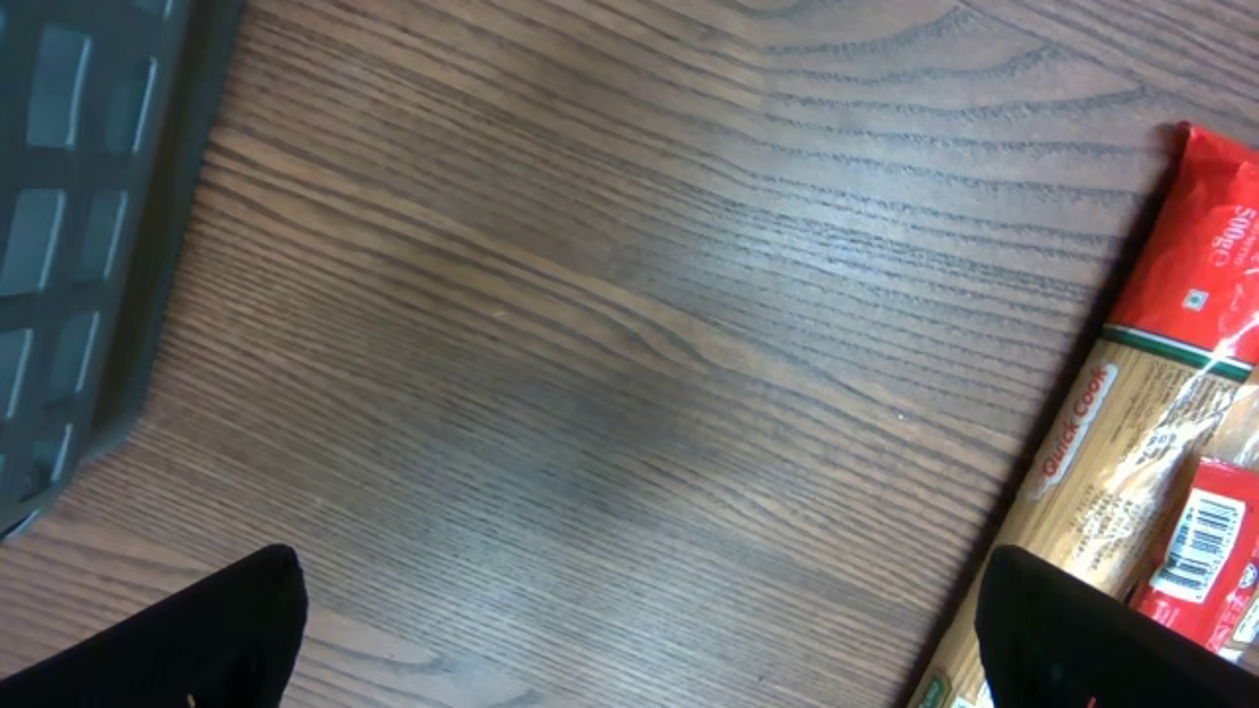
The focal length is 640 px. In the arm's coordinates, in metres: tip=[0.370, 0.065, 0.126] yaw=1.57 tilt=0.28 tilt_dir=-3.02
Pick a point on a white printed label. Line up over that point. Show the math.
White printed label: at (1208, 524)
Going straight down, the gripper lands at: (642, 386)
Offset right in the image ≈ 0.168 m
Offset up in the image ≈ -0.029 m
Image right, in the arm's axes = (cos(yaw), sin(yaw)) = (cos(1.57), sin(1.57)) = (0.001, 1.000)
Image up, in the arm's axes = (-sin(yaw), cos(yaw)) = (-1.000, 0.001)
Move = offset right × image right + offset up × image up = 0.168 × (0.001, 1.000) + (-0.029) × (-1.000, 0.001) = (0.029, 0.168) m
Goal = tip + move = (0.370, 0.065) + (0.029, 0.168) = (0.399, 0.233) m
Distance to move = √(0.029² + 0.168²) = 0.170 m
Already lined up (within 0.02 m)? 0.170 ≥ 0.02, so no
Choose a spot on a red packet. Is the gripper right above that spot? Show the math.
Red packet: at (1195, 592)
Going straight down, the gripper lands at: (642, 386)
Offset right in the image ≈ 0.166 m
Offset up in the image ≈ -0.050 m
Image right, in the arm's axes = (cos(yaw), sin(yaw)) = (cos(1.57), sin(1.57)) = (0.001, 1.000)
Image up, in the arm's axes = (-sin(yaw), cos(yaw)) = (-1.000, 0.001)
Move = offset right × image right + offset up × image up = 0.166 × (0.001, 1.000) + (-0.050) × (-1.000, 0.001) = (0.050, 0.166) m
Goal = tip + move = (0.370, 0.065) + (0.050, 0.166) = (0.420, 0.231) m
Distance to move = √(0.050² + 0.166²) = 0.173 m
Lined up (within 0.02 m)? 0.173 ≥ 0.02, so no
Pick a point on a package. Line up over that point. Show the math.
Package: at (1173, 356)
Going straight down, the gripper lands at: (642, 386)
Offset right in the image ≈ 0.165 m
Offset up in the image ≈ 0.017 m
Image right, in the arm's axes = (cos(yaw), sin(yaw)) = (cos(1.57), sin(1.57)) = (0.001, 1.000)
Image up, in the arm's axes = (-sin(yaw), cos(yaw)) = (-1.000, 0.001)
Move = offset right × image right + offset up × image up = 0.165 × (0.001, 1.000) + 0.017 × (-1.000, 0.001) = (-0.017, 0.165) m
Goal = tip + move = (0.370, 0.065) + (-0.017, 0.165) = (0.353, 0.230) m
Distance to move = √((-0.017)² + 0.165²) = 0.166 m
Already lined up (within 0.02 m)? 0.166 ≥ 0.02, so no
